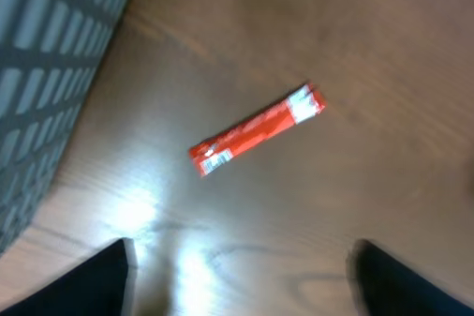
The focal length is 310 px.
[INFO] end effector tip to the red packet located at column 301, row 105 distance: 26.6 centimetres
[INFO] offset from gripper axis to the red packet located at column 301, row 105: right by 6.8 centimetres and down by 3.6 centimetres
